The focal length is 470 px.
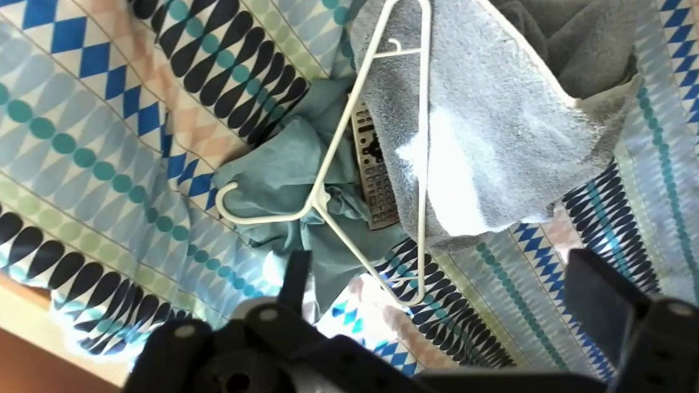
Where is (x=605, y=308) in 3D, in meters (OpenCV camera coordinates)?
(0.074, 0.032, 0.134)

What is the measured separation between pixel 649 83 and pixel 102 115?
26.97 inches

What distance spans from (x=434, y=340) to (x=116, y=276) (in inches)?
20.29

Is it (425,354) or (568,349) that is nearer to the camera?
(425,354)

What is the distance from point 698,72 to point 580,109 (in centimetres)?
41.3

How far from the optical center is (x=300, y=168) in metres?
0.523

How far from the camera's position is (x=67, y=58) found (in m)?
0.405

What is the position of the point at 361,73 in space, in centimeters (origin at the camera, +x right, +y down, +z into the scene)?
(1.2, -12.2, 46.7)

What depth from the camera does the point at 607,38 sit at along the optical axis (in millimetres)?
436

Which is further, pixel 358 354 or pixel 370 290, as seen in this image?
pixel 370 290

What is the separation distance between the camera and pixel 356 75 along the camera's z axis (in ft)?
1.602

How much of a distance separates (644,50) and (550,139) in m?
0.321

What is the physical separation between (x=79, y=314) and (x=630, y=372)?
500 millimetres

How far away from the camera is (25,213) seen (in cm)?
42.3

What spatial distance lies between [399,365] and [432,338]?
0.075 metres

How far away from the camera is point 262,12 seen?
445 millimetres

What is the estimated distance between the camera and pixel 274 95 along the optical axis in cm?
50.0

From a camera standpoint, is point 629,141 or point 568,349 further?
point 568,349

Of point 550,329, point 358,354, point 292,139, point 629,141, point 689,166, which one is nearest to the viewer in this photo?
point 358,354

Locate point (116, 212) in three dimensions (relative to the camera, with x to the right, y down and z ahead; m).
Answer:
(-0.232, 0.016, 0.467)

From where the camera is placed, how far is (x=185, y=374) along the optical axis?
0.305ft

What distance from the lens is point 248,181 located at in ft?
1.709

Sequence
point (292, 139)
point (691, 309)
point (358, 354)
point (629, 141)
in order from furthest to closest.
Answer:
1. point (629, 141)
2. point (292, 139)
3. point (691, 309)
4. point (358, 354)
